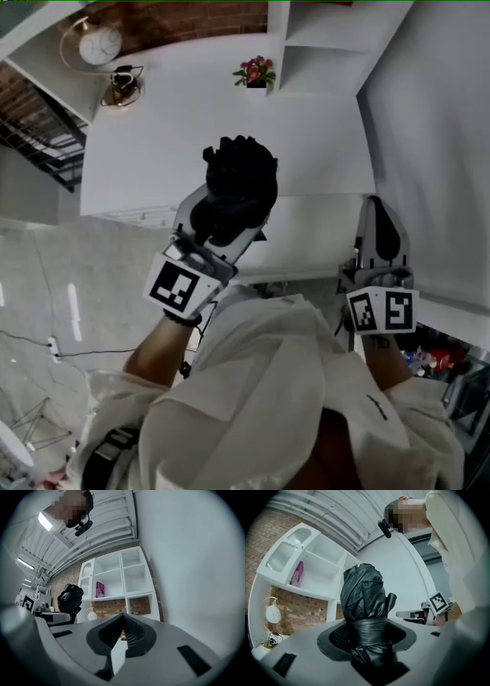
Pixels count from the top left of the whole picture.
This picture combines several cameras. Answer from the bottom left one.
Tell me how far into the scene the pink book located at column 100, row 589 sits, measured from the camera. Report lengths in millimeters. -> I'd say 841 millimeters.
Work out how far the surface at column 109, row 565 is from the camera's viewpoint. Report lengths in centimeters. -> I'd estimate 105.5 centimeters.
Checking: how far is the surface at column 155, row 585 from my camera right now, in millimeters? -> It's roughly 873 millimeters from the lens.
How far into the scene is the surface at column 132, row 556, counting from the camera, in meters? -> About 0.899 meters from the camera.
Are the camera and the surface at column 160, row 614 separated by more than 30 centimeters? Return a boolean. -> true
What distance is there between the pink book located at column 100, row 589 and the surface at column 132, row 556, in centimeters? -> About 73.7 centimeters apart.
